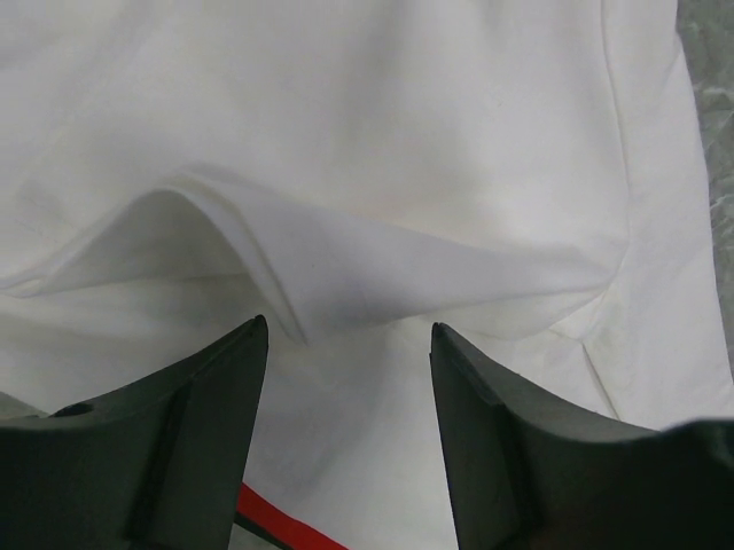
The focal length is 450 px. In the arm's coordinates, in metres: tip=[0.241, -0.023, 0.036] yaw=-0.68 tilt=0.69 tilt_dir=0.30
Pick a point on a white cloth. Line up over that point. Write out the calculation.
White cloth: at (358, 172)
Where the gripper would land: (335, 318)
Gap right in the image ≈ 0.015 m
Gap up in the image ≈ 0.048 m
Image right, in the arm's axes = (cos(yaw), sin(yaw)) = (cos(-0.68), sin(-0.68)) = (0.778, -0.629)
Image up, in the arm's axes = (-sin(yaw), cos(yaw)) = (0.629, 0.778)
Move = gap right · image right + gap up · image up = 0.015 · (0.778, -0.629) + 0.048 · (0.629, 0.778) = (0.042, 0.028) m
New position = tip + move = (0.241, -0.023) + (0.042, 0.028) = (0.283, 0.005) m
Length of the move = √(0.042² + 0.028²) = 0.050 m
Lined up already (within 0.02 m)? 0.050 ≥ 0.02, so no
